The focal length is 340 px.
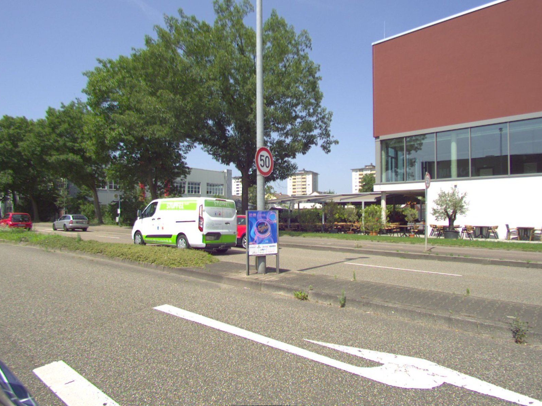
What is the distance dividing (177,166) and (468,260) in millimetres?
28780

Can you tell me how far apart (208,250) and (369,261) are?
528 centimetres

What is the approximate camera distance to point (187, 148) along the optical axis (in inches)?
1066

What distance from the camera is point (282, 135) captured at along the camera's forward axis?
1942 cm

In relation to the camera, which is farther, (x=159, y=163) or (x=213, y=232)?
(x=159, y=163)

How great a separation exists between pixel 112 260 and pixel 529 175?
72.4 feet

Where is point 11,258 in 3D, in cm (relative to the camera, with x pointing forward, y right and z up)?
(1075, -833, -174)

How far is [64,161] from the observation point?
34339 mm

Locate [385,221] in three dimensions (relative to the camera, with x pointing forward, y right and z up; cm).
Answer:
(2163, 728, -114)

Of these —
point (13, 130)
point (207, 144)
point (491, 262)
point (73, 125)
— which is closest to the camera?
point (491, 262)

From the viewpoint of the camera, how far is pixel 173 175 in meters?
33.0

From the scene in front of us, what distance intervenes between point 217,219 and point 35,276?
4.78 metres

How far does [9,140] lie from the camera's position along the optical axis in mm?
49772

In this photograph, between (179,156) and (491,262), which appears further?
(179,156)

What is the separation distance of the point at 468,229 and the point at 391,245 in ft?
30.7

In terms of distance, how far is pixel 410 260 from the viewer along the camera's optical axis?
12072 millimetres

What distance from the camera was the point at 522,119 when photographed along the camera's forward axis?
20.0 m

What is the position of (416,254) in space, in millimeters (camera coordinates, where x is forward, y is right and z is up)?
(12627, 5412, -1866)

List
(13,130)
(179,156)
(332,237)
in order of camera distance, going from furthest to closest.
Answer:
(13,130), (179,156), (332,237)

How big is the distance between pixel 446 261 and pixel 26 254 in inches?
578

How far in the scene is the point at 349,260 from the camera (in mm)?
11424

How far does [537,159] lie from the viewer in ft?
114

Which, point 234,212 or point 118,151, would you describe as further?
point 118,151
